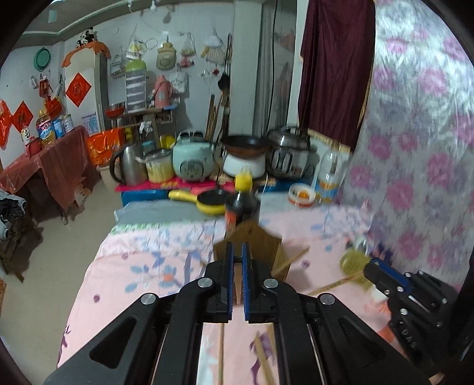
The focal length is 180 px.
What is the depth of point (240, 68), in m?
1.702
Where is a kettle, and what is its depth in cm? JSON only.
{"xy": [134, 174], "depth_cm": 86.4}
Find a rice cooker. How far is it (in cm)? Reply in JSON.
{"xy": [193, 154], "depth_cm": 83.2}
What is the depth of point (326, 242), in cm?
55.3
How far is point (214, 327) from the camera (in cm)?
32.3
